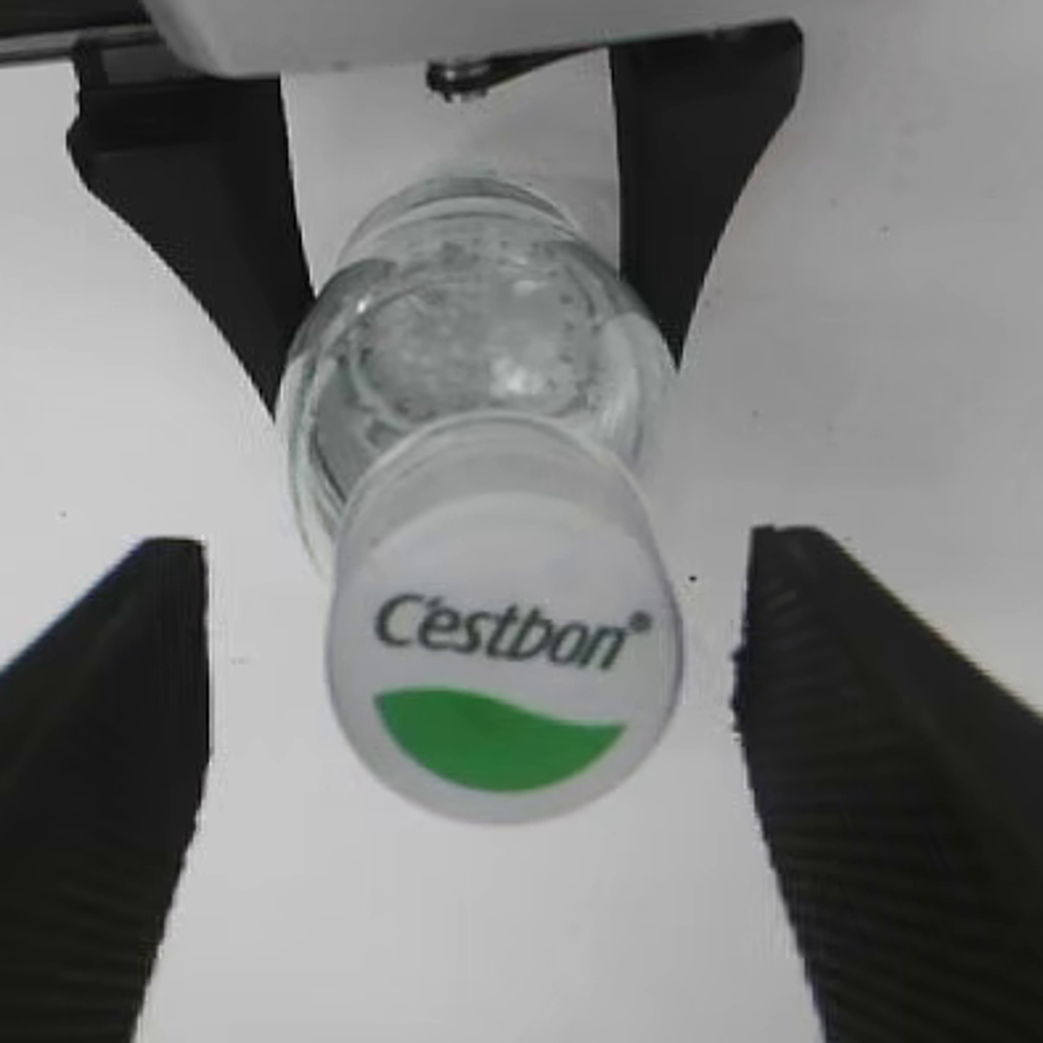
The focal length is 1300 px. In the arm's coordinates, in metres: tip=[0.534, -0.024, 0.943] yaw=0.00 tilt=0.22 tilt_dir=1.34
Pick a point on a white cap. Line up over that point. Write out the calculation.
White cap: at (498, 660)
Where the gripper would land: (484, 631)
Offset right in the picture ≈ 0.000 m
Offset up in the picture ≈ 0.001 m
Picture right, in the arm's axes = (cos(yaw), sin(yaw)) = (cos(0.00), sin(0.00)) = (1.000, 0.000)
Picture up, in the arm's axes = (-sin(yaw), cos(yaw)) = (0.000, 1.000)
Move = offset right × picture right + offset up × picture up = 0.000 × (1.000, 0.000) + 0.001 × (0.000, 1.000) = (0.000, 0.001) m
Goal = tip + move = (0.534, -0.024) + (0.000, 0.001) = (0.534, -0.023) m
Distance to move = √(0.000² + 0.001²) = 0.001 m
Lined up before moving (within 0.02 m)? 0.001 < 0.02, so yes
